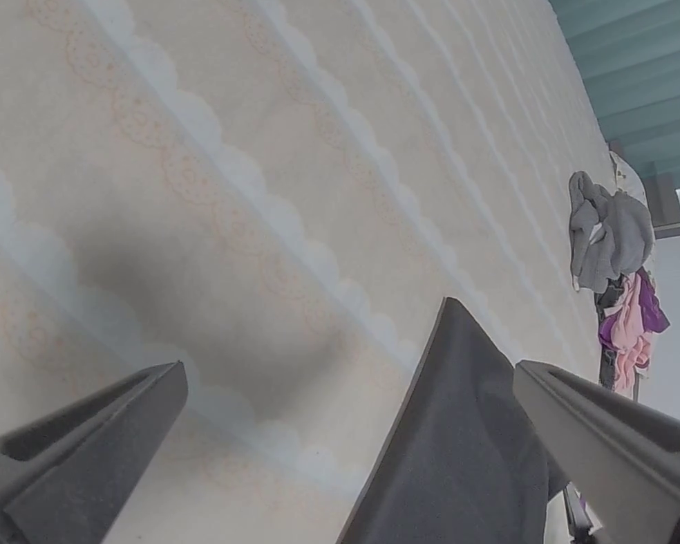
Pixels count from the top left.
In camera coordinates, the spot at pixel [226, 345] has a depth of 141 mm.
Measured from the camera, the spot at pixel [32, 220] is 94 mm away.
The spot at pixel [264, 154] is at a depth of 153 mm.
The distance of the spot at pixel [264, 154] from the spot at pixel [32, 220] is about 97 mm.
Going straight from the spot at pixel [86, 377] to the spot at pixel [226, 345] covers 53 mm.
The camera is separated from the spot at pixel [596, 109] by 1316 mm.
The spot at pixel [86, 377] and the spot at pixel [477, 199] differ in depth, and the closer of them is the spot at pixel [86, 377].
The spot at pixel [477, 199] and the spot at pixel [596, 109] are 1633 mm apart.
